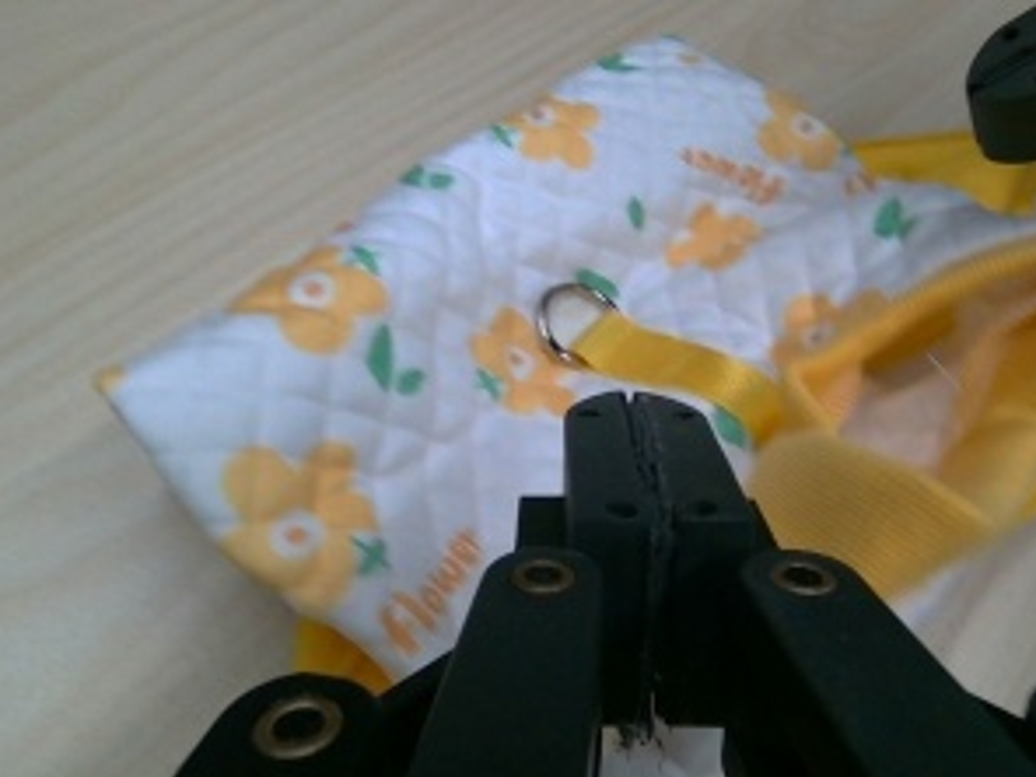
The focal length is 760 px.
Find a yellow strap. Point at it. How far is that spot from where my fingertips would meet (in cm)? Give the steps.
Where the fingertips would meet: at (628, 470), depth ≈ 11.4 cm
Yellow strap: at (628, 351), depth ≈ 19.0 cm
Forward = object depth - fingertip depth = 19.0 - 11.4 = 7.6 cm
Right of the fingertips ≈ 0.6 cm
Down from the fingertips ≈ -2.5 cm
Straight-line distance = √(forward² + right² + down²) = √(7.6² + 0.6² + (-2.5)²) = 8.0 cm
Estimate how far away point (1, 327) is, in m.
0.17
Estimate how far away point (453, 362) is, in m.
0.17
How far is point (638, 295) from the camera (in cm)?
19.8
